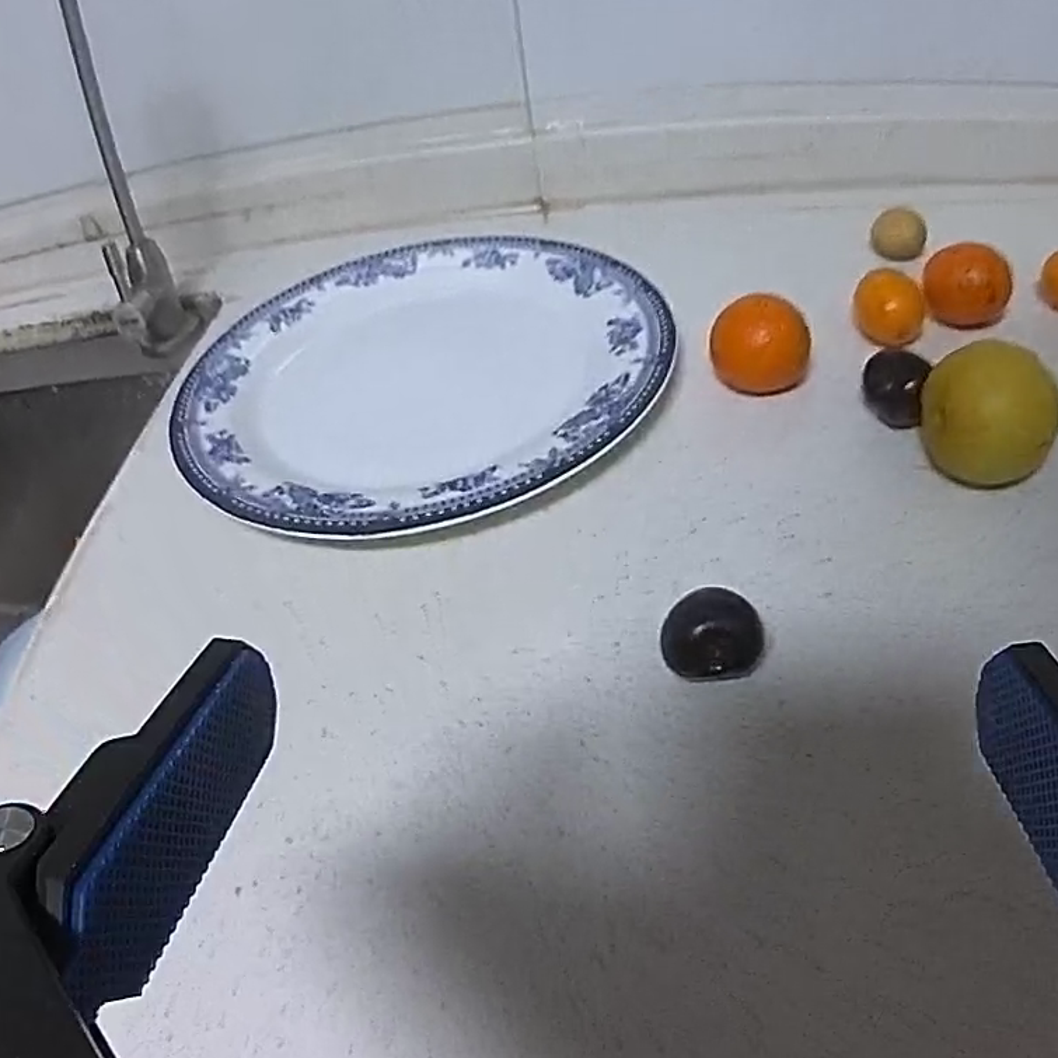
[request] will need to grip the small dark round fruit seen at <708, 638>, how wide is it
In m, please. A rough figure will do.
[reply] 0.03
[request] Please report the distance between the lens and the tap seen at <156, 315>. In m, please. A rough figure will do.
[reply] 0.43
[request] Give me the depth of the blue-rimmed white plate. In m, please. A rough figure will do.
[reply] 0.35
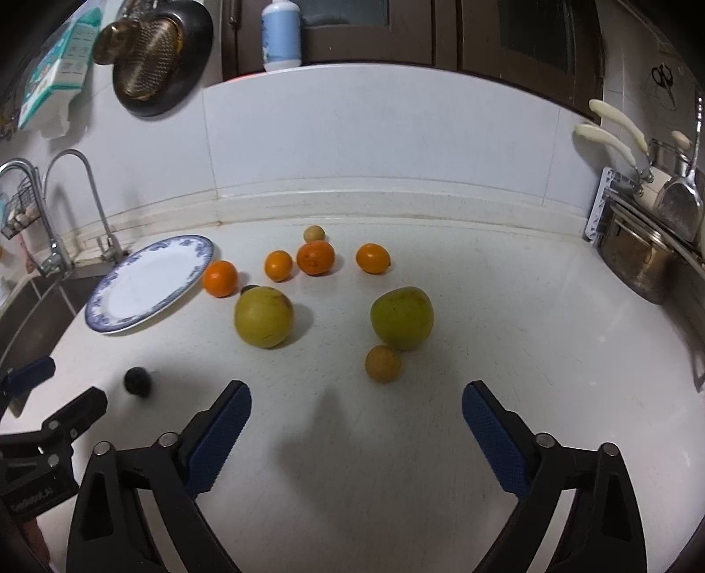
[request] Please report the distance between the lens and the small brownish-yellow fruit seen at <383, 362>. In m, please. A rough figure will do.
[reply] 0.18
[request] Give me the depth of the blue-and-white patterned round plate. In m, please. A rough figure will do.
[reply] 0.30
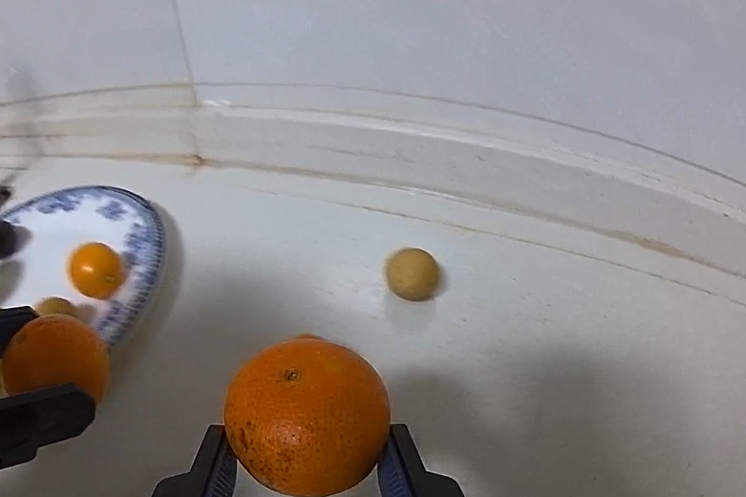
[request] Please report the distance between the lens and the orange seen at <305, 407>. In m, please. A rough figure will do.
[reply] 0.10
[request] Give me the depth of the tan round fruit seen at <414, 274>. In m, please. A rough figure will do.
[reply] 0.22
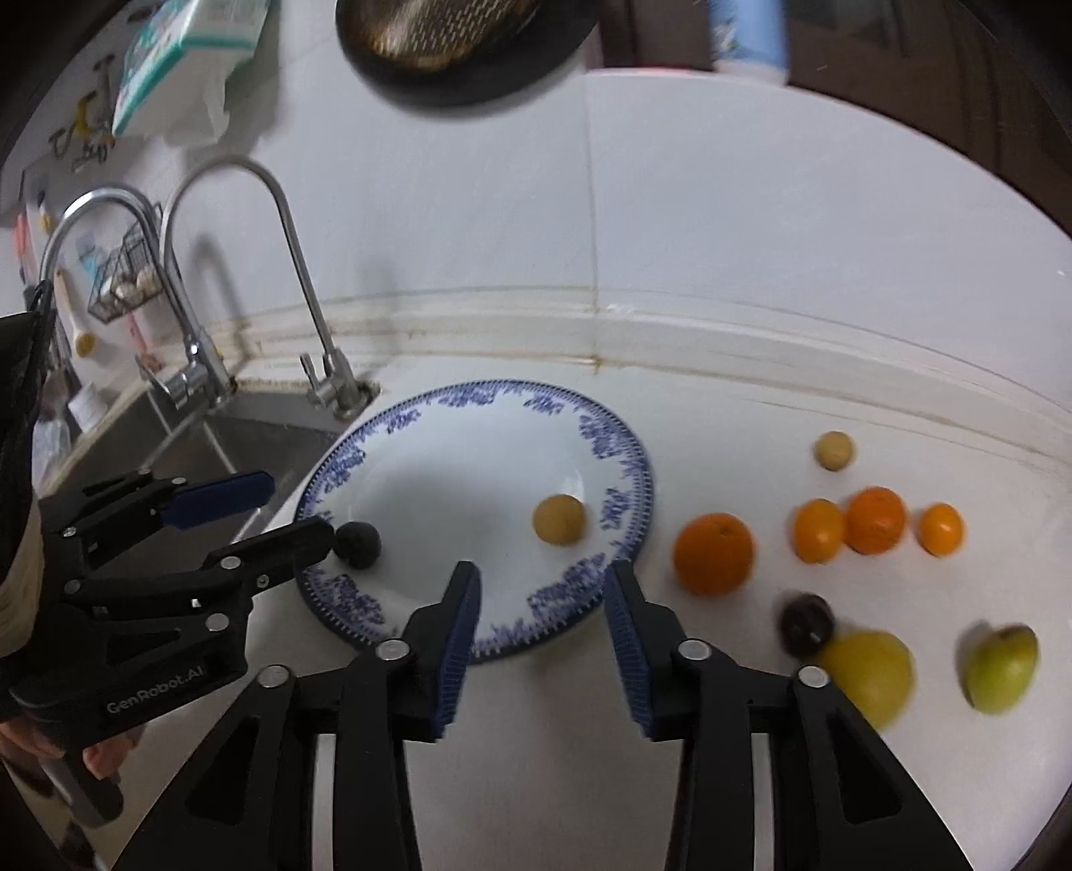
[request] Please report the distance between the lens and the small dark fruit seen at <805, 627>. In m, please. A rough figure will do.
[reply] 0.14
[request] Give me the depth of the small brownish-yellow fruit seen at <560, 521>. In m, please. A rough figure will do.
[reply] 0.20
